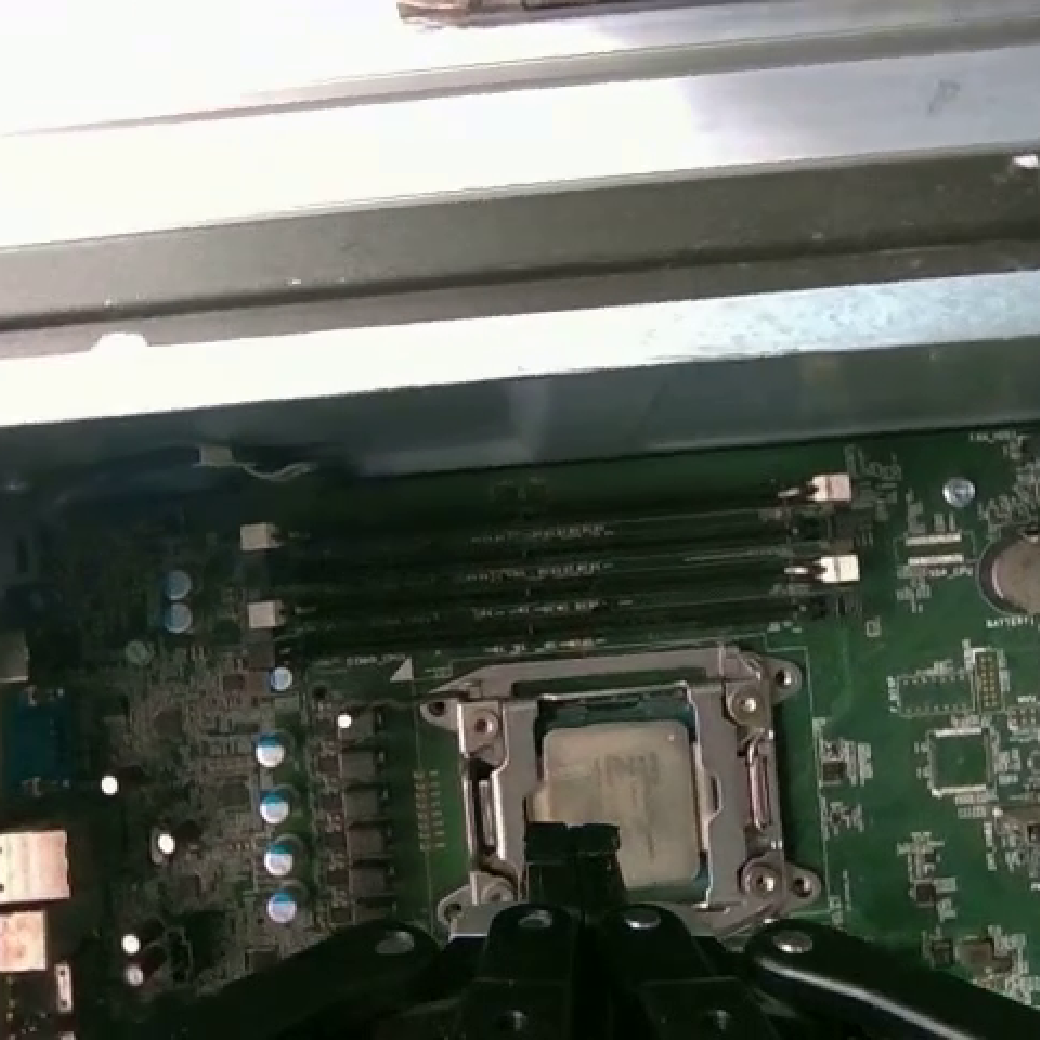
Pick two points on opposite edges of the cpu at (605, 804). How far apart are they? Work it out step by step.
True size ≈ 4.4 cm
Opposite edges: (529, 808), (696, 801)
Apparent size = √((696 - 529)² + (808 - 801)²) = 167 px
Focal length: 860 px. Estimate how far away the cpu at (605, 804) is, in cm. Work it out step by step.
Distance = focal length × true size / apparent size = 860 × 4.4 / 167 = 22.7 cm
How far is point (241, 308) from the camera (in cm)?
8.9
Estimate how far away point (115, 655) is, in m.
0.238
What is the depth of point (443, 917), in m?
0.231
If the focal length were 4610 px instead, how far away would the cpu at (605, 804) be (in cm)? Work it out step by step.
Distance = focal length × true size / apparent size = 4610 × 4.4 / 167 = 121.5 cm
